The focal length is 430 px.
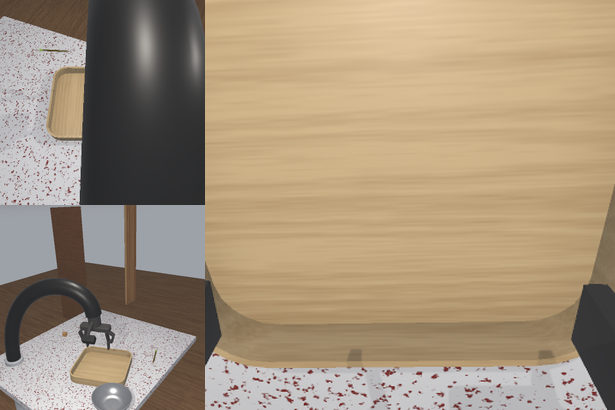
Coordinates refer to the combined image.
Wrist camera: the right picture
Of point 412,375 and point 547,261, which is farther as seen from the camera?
point 412,375

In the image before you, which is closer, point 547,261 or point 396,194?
point 396,194

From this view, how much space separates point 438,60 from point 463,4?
0.026 m

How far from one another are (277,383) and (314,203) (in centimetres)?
17.3

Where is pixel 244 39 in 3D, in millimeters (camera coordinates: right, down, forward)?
(-76, -76, 195)

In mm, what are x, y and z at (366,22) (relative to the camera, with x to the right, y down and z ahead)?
(-19, -81, 192)

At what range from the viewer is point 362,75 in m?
0.204

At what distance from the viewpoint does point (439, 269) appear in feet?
0.877

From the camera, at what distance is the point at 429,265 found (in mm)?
265

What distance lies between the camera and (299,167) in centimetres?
23.0

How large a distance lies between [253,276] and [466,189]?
145 millimetres

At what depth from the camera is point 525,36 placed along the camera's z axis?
196 millimetres

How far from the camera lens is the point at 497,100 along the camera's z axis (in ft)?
0.693

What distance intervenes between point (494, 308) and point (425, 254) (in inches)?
2.48

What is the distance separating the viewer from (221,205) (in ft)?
0.793

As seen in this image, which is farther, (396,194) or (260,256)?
(260,256)

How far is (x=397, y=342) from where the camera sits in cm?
27.8

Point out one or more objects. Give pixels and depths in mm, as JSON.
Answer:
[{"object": "tray", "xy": [394, 161], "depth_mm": 228}]
